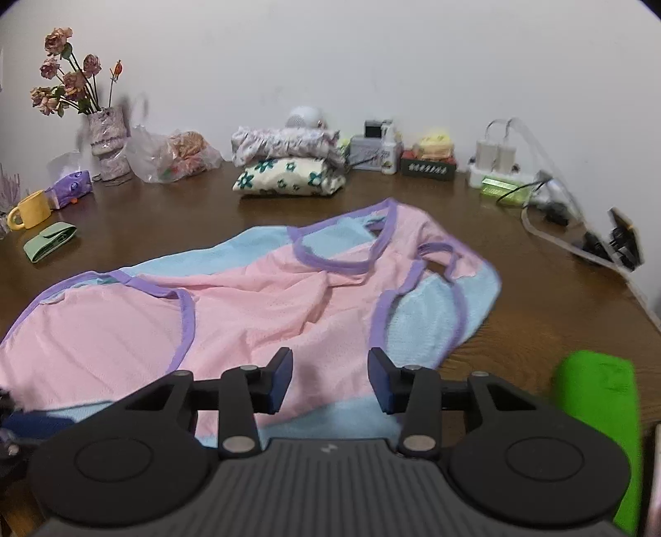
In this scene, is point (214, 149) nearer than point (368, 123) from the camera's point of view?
No

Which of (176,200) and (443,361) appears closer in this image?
(443,361)

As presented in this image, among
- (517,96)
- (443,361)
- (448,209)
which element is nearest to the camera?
(443,361)

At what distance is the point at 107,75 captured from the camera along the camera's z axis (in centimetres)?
63.9

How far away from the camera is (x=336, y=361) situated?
0.652 ft

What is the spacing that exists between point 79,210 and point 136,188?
6.47 inches

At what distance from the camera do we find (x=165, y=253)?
0.340m

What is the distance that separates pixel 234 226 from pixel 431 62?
517 mm

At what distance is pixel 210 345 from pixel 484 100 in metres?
0.656

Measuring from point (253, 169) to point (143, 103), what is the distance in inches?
26.11

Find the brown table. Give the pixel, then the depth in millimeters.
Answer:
(173,215), 446 millimeters

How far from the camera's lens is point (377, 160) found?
1.868 ft

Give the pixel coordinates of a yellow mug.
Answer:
(30,211)

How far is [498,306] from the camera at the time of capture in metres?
0.242

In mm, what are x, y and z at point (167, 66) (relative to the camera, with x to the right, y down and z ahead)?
(-467, -617, 633)

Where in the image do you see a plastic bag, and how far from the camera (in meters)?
(173, 156), 0.593 meters

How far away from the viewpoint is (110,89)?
654mm

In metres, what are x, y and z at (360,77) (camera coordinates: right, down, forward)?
(0.064, -0.440, 0.558)

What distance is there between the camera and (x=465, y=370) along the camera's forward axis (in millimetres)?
190

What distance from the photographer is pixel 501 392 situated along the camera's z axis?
7.7 centimetres

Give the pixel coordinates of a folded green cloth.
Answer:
[50, 241]
